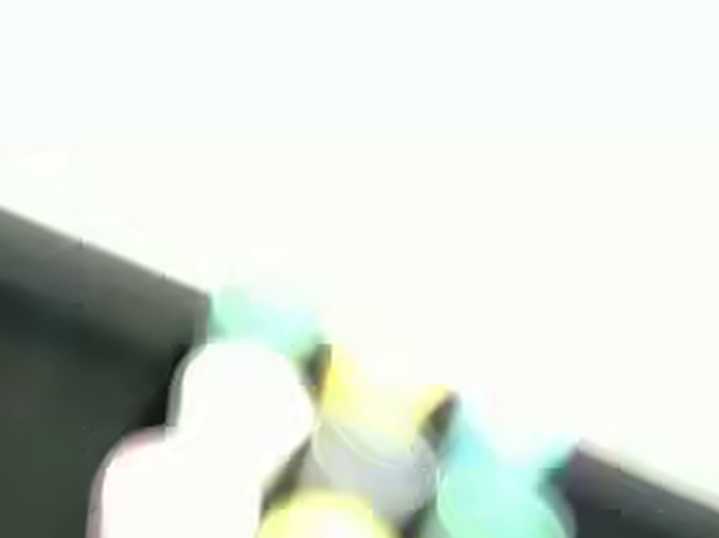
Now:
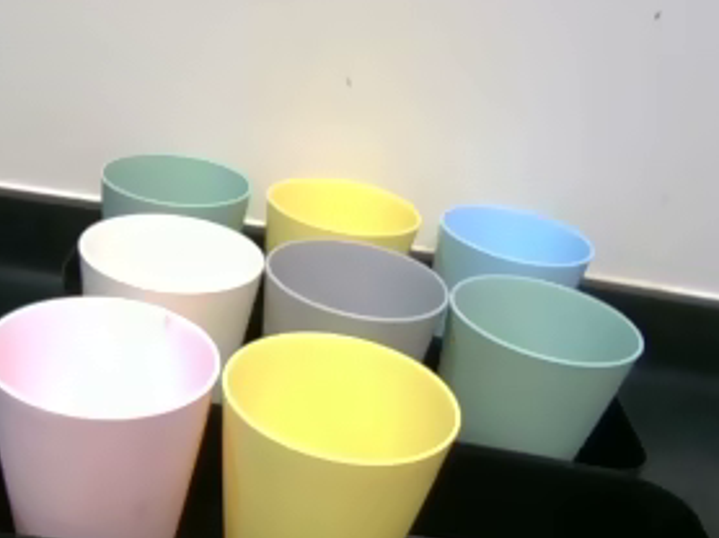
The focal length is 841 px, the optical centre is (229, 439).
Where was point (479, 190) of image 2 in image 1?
[507, 368]
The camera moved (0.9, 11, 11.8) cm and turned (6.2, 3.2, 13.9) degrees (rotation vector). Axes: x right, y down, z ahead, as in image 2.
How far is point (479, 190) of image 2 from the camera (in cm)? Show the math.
Same point in image 1: (507, 368)
Lens distortion: small
Corrected for the turn = (507, 368) rotated by (-6.2, -3.2, -13.9) degrees = (441, 401)
Parallax in y = 401 - 190 = 211 px
Pixels from centre = 401 - 439 = -38 px
Depth = (focal length * move down - pixels from centre * move ahead) / parallax = (841 * 11 - (-38) * 11.8) / 211 = (9251 - (-448.4)) / 211 = 9699.4 / 211 = 46.0 cm
